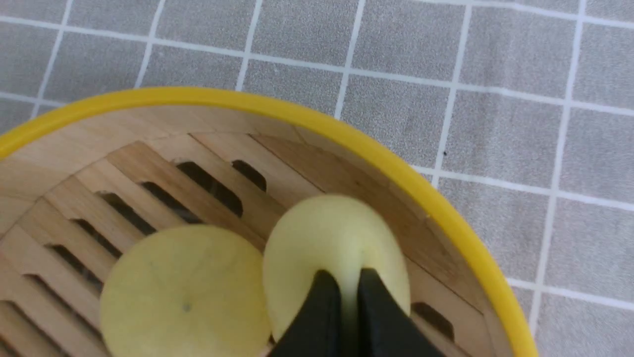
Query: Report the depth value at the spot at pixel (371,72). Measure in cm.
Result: 21.0
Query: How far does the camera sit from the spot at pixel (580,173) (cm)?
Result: 19.7
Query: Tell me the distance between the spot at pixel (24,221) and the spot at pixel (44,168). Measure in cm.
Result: 3.1
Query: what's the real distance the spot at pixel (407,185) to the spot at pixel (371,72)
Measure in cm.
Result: 9.3
